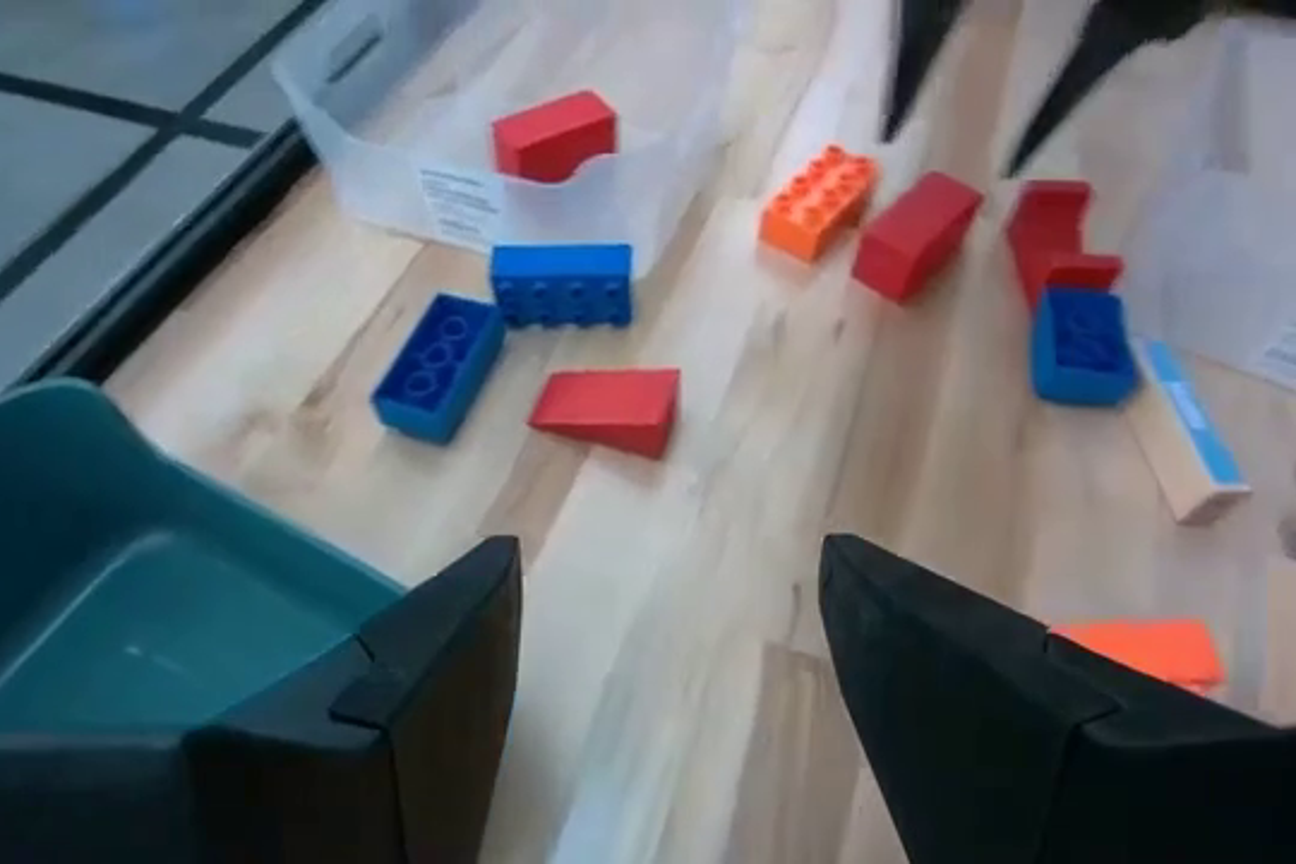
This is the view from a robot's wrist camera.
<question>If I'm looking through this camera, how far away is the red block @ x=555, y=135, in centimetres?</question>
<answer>39.2 centimetres</answer>
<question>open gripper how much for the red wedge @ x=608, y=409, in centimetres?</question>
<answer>3.2 centimetres</answer>
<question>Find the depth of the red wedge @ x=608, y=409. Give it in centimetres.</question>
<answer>32.1 centimetres</answer>
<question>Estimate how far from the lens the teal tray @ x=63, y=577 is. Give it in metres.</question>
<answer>0.289 metres</answer>
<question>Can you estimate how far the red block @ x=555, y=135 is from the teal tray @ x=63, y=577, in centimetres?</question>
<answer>29.2 centimetres</answer>
